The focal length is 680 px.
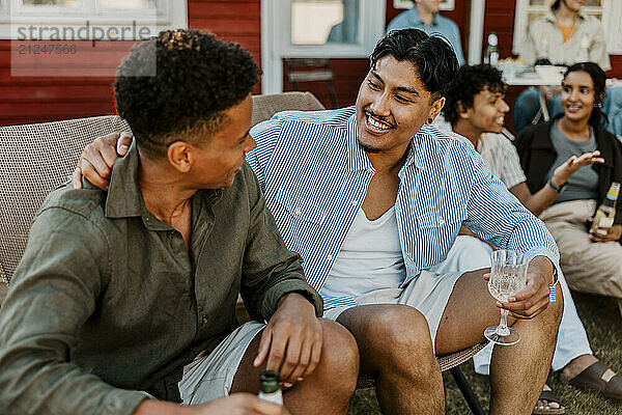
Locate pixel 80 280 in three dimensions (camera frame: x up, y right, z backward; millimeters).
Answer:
(-135, -427, -1252)

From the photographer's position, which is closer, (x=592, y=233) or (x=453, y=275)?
(x=453, y=275)

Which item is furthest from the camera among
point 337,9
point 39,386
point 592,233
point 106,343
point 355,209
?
point 337,9

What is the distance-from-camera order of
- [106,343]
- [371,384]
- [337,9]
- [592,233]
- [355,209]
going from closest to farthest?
[106,343] < [371,384] < [355,209] < [592,233] < [337,9]

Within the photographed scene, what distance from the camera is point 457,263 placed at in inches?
99.5

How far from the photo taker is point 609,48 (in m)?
7.04

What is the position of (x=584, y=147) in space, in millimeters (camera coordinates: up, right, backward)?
(316, 1449, -3588)

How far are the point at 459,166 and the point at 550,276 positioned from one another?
1.58ft

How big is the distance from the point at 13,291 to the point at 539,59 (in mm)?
5229

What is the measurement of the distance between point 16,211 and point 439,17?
504cm

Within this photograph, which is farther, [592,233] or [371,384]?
[592,233]

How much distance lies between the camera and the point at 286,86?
6363 millimetres

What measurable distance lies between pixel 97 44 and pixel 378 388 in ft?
15.8

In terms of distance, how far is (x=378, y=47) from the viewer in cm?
218

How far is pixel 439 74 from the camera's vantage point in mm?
2121

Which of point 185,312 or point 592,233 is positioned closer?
point 185,312

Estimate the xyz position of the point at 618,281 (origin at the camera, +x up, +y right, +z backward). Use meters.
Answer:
(-0.34, 1.42, -3.12)

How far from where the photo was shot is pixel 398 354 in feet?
5.23

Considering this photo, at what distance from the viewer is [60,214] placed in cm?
130

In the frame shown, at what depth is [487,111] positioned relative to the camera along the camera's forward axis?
3.40 meters

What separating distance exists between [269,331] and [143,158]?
18.0 inches

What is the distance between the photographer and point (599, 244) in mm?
3260

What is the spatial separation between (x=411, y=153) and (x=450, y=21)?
448cm
